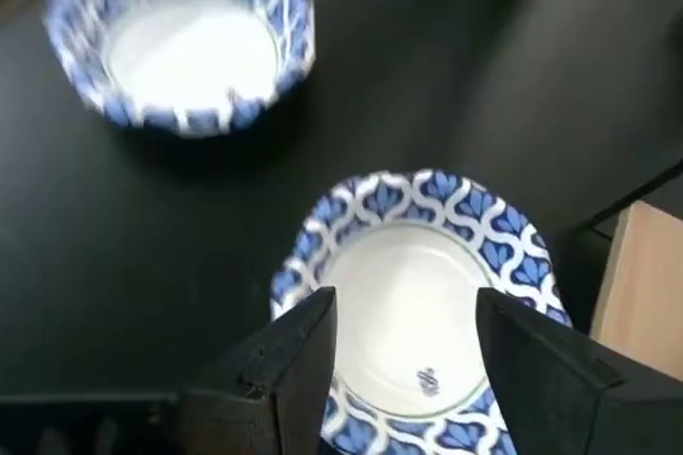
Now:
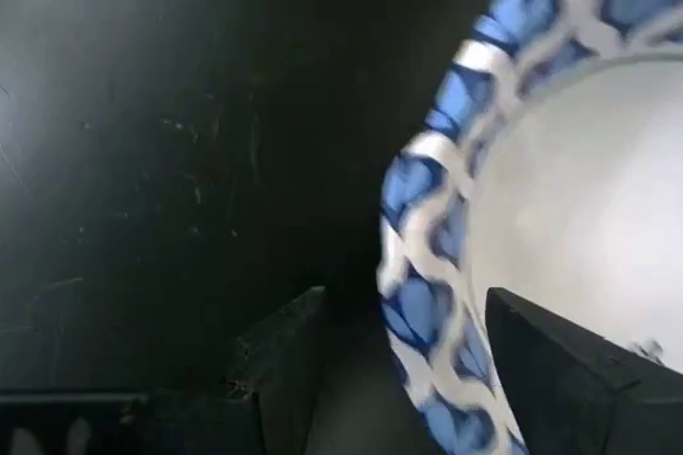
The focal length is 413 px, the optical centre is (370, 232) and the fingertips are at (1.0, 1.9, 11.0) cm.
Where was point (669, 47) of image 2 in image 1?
[402, 219]
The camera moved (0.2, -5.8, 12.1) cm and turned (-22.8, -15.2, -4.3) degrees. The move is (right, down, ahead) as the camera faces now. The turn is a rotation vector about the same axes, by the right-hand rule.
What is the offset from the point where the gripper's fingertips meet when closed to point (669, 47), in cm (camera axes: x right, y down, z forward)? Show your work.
Match in image 1: (402, 219)
Lens distortion: small
Corrected for the turn = (402, 219) rotated by (22.8, 15.2, 4.3) degrees = (536, 43)
Parallax in x = 536 - 669 = -133 px
Pixels from centre = 536 - 370 = 166 px
Depth = (focal length * move right - pixels from centre * move ahead) / parallax = (413 * 0.2 - 166 * 12.1) / (-133) = (82.6 - 2008.6) / (-133) = -1926 / (-133) = 14.5 cm
Right of the camera: about 10.7 cm
Down from the camera: about -6.6 cm
From the fingertips = (right, down, depth) - fingertips = (10.7, -6.6, 14.5) - (1.0, 1.9, 11.0) = (9.7, -8.5, 3.5) cm
Is that point where the fingertips would close? no
